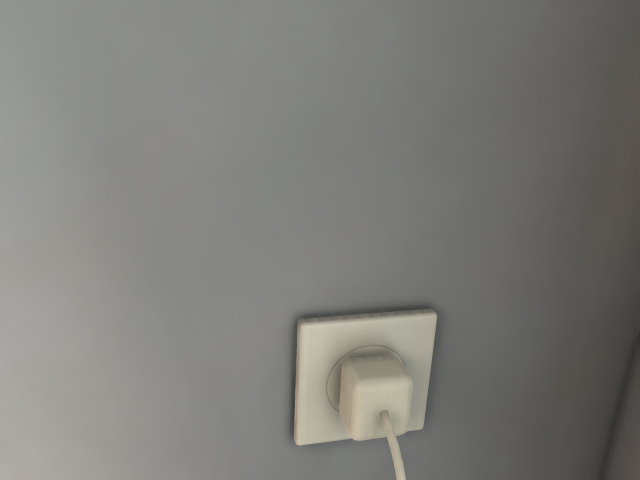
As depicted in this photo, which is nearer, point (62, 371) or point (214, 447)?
point (62, 371)

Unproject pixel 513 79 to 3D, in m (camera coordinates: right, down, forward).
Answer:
(0.104, -0.086, 0.316)

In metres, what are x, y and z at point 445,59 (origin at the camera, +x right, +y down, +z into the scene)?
(0.065, -0.093, 0.303)

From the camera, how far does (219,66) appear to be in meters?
0.277

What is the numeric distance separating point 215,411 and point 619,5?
318 millimetres

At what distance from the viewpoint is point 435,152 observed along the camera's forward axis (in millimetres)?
320

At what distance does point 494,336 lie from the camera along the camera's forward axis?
0.374 metres

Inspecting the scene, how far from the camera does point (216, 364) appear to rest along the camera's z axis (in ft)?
1.090

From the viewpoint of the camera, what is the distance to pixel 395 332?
34.3 cm

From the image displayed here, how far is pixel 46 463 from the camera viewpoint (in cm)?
32.8

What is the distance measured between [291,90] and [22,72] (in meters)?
0.121

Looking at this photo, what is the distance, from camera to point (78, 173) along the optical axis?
0.914 feet

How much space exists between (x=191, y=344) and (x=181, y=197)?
0.084 m

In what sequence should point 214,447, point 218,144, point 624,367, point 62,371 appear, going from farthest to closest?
point 624,367
point 214,447
point 62,371
point 218,144

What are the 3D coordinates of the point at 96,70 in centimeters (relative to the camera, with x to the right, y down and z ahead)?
(-10.1, -7.6, 26.5)

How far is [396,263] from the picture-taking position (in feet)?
1.108

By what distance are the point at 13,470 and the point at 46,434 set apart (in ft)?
0.094

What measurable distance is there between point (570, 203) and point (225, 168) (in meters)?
0.206

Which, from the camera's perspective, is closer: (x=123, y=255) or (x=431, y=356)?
(x=123, y=255)

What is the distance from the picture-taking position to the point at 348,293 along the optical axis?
337 millimetres

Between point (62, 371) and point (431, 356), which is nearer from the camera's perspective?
point (62, 371)

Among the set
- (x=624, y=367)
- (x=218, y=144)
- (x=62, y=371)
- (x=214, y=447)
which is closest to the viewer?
(x=218, y=144)

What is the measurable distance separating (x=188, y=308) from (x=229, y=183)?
2.85 inches
